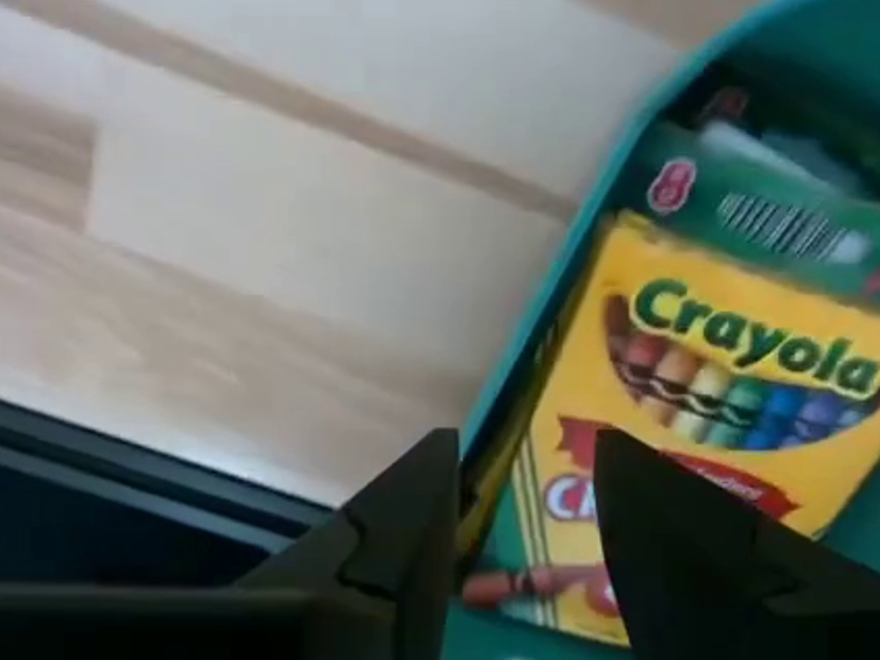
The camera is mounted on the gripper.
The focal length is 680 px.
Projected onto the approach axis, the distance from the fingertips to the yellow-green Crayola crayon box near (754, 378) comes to 1.2 in.
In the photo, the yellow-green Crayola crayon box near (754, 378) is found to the right of the gripper.
